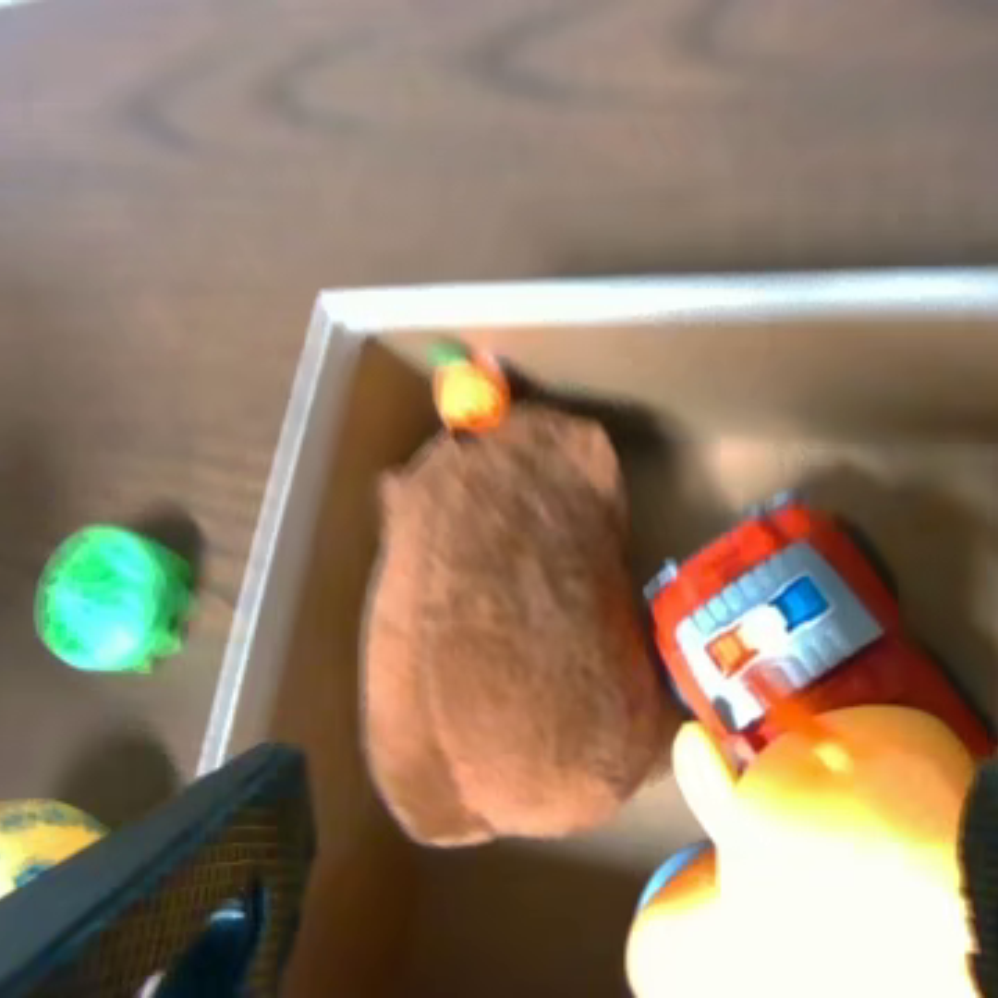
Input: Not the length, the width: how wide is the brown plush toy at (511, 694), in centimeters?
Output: 6.7
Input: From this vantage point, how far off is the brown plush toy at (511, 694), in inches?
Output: 7.8
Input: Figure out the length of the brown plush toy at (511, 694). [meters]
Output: 0.099
